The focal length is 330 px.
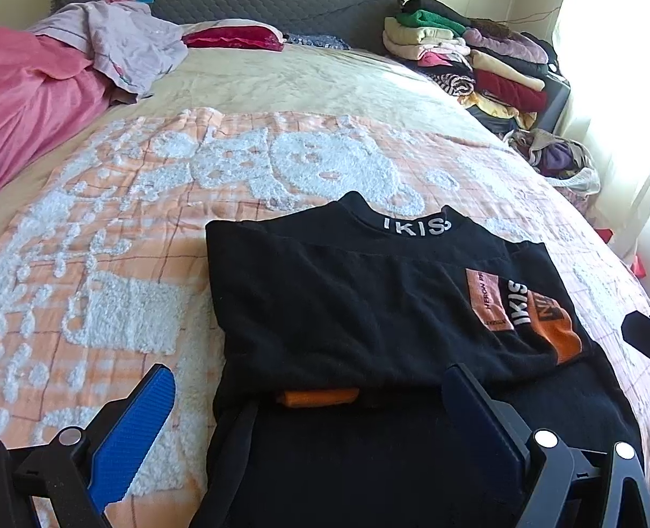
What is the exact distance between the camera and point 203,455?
0.163 m

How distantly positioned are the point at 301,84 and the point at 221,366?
79.9 cm

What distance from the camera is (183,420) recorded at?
6.97 inches

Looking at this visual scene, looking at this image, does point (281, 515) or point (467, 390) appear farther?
point (281, 515)

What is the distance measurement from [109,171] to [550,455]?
474 mm

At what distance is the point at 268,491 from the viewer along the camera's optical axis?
144 millimetres

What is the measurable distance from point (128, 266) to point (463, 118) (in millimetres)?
952

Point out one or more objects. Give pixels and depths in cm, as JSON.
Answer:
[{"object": "black shirt", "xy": [361, 301], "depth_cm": 24.9}]

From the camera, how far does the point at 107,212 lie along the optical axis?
29.9 cm

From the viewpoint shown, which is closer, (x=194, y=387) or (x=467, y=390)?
(x=467, y=390)

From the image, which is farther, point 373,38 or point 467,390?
point 373,38

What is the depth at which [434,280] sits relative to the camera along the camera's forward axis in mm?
288

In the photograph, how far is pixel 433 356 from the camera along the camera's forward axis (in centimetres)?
22.4

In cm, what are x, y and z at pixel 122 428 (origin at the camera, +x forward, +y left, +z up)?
(6.7, 5.3, -4.3)

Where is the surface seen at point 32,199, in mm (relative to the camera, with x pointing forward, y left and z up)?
(296, 374, 90)

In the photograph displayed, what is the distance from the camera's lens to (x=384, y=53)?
1.695 meters

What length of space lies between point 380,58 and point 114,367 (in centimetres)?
169.5

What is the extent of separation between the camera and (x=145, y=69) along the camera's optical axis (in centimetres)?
62.3
